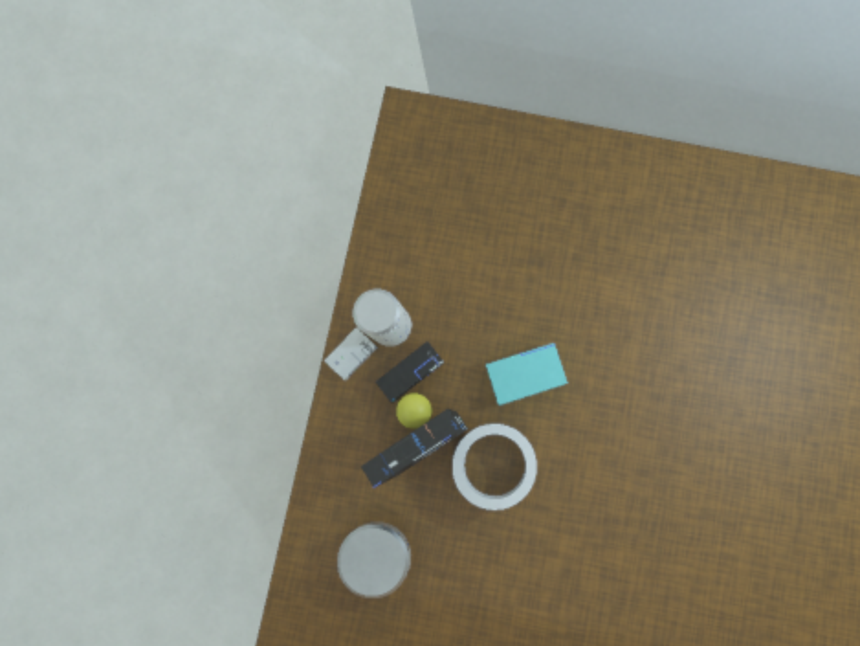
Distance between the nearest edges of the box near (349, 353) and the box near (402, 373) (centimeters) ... 3.1
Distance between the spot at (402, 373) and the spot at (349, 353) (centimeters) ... 7.4
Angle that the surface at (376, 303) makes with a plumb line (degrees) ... 89
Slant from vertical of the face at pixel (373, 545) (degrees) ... 90
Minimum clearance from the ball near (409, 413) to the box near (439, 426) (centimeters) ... 0.8
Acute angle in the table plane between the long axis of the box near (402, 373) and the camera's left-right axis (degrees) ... 38
